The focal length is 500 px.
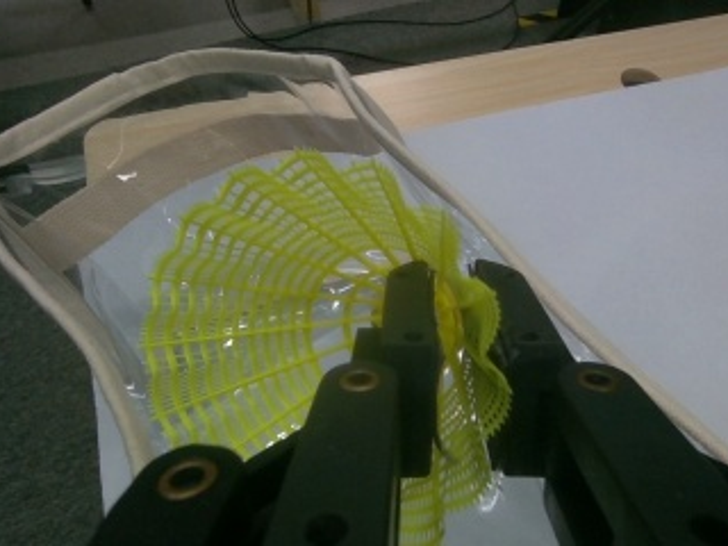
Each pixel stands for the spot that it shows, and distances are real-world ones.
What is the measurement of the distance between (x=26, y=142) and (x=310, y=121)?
0.383 feet

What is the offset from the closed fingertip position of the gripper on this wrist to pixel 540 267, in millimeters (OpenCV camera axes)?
(116, -12, 255)

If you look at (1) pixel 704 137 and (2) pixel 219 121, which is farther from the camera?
(1) pixel 704 137

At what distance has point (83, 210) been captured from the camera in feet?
0.764

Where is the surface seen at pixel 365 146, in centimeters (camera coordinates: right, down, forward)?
(0.1, -5.9, 23.3)

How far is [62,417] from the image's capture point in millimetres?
1004

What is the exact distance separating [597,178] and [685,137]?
0.115 m

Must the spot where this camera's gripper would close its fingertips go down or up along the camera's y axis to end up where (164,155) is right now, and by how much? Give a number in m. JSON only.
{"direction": "up", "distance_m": 0.066}

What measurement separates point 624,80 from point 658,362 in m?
0.330

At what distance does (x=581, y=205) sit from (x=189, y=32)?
4.892 feet

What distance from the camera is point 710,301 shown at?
14.08 inches

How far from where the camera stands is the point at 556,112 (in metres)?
0.446

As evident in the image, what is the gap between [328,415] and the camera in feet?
0.212

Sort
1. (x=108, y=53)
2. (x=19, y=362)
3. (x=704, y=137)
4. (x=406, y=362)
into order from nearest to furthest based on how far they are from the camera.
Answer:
(x=406, y=362) < (x=704, y=137) < (x=19, y=362) < (x=108, y=53)

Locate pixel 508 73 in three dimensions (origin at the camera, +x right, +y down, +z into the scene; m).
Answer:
(0.150, -0.207, 0.500)

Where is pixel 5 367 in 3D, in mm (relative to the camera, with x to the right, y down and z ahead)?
(-720, 191, 1050)

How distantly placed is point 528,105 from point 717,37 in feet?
1.041

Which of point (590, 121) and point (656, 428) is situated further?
point (590, 121)

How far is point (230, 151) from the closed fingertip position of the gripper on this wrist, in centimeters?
18.8

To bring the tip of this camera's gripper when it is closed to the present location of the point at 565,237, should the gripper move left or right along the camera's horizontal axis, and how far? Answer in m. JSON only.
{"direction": "right", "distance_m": 0.142}

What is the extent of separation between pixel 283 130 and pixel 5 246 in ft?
0.409

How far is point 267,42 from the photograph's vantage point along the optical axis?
1.512 meters

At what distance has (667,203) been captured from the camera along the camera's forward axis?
402mm

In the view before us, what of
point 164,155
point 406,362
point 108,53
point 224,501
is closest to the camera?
point 224,501

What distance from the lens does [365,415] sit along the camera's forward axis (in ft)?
0.211

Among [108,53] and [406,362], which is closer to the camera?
[406,362]

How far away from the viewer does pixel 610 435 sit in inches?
2.27
